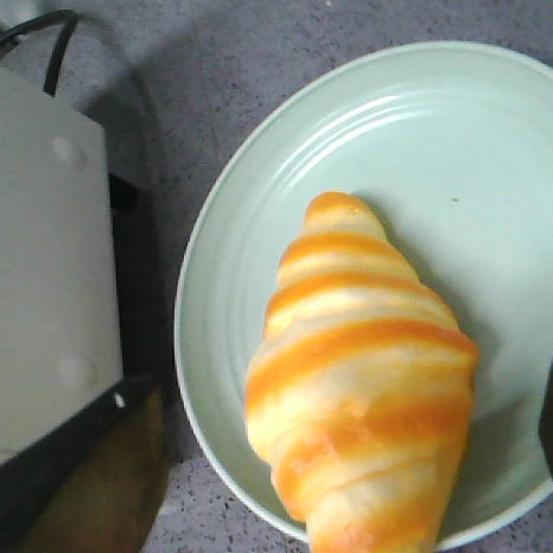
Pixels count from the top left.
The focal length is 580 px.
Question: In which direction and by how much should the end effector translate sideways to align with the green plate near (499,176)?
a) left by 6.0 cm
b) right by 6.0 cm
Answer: b

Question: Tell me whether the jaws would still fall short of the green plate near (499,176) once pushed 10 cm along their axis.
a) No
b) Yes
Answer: b

